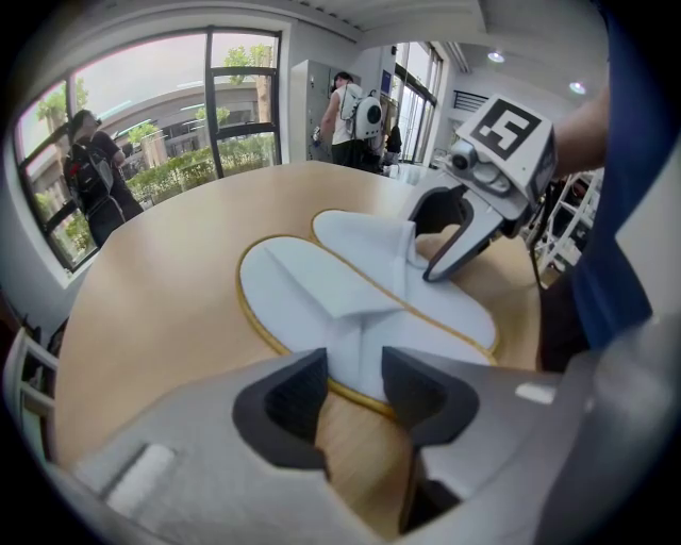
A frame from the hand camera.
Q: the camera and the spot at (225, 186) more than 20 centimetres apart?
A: yes
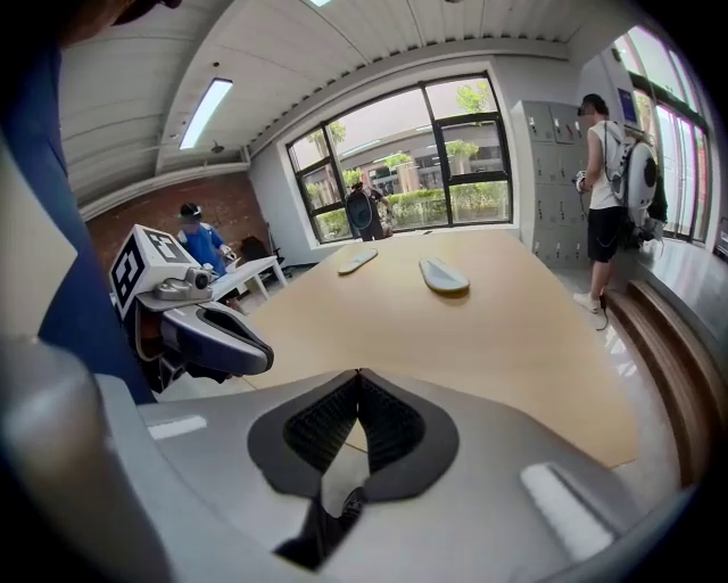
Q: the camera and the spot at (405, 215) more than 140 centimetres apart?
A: yes
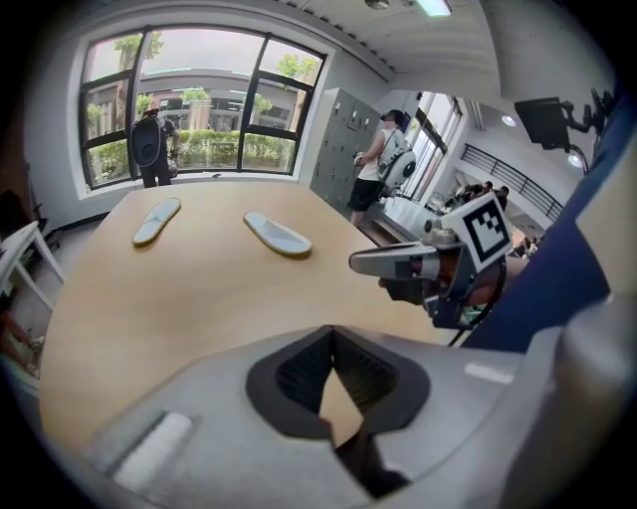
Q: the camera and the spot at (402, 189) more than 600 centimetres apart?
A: no
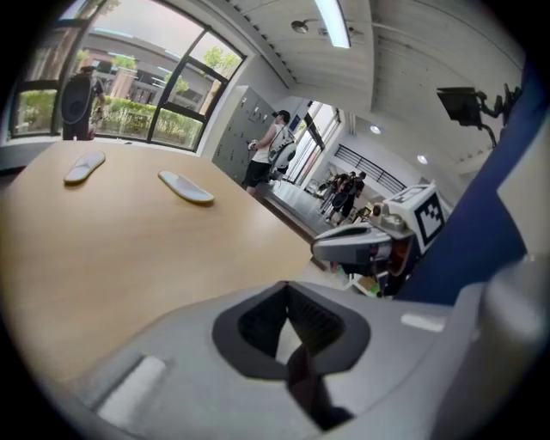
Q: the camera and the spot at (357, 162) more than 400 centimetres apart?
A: yes
